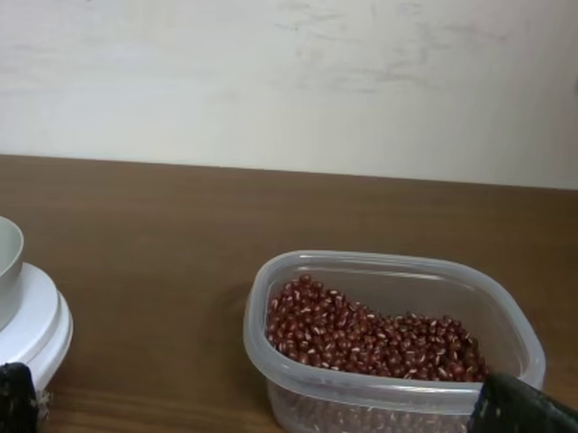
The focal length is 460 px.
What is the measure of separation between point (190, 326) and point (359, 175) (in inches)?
14.12

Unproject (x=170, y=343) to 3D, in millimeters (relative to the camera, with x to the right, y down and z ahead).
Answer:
(-89, 95, 334)

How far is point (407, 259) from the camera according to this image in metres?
0.320

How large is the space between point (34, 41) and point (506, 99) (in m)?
0.595

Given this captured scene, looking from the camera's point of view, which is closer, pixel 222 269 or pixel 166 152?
pixel 222 269

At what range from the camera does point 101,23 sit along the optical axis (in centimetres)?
54.7

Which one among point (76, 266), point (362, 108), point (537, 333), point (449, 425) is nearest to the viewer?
point (449, 425)

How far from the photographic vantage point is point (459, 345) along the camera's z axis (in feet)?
0.987

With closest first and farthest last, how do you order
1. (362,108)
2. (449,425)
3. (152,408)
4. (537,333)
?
(449,425)
(152,408)
(537,333)
(362,108)

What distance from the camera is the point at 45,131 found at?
61.1 cm

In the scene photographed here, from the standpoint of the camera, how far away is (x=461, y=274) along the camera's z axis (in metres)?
0.310

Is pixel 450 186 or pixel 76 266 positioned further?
pixel 450 186

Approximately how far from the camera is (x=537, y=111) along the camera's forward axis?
1.926ft

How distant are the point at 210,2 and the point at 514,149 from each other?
426 millimetres

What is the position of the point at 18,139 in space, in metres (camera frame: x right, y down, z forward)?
(-0.380, -0.108, 0.618)

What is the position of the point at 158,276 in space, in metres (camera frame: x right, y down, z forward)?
(-0.119, 0.054, 0.406)

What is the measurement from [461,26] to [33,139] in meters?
0.575

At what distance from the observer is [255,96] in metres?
0.585

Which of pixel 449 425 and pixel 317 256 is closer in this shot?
pixel 449 425

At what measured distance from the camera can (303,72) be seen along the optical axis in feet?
1.869

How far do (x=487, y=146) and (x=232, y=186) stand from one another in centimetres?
33.5

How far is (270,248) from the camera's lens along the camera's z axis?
18.10 inches

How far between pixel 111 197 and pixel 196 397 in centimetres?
31.6
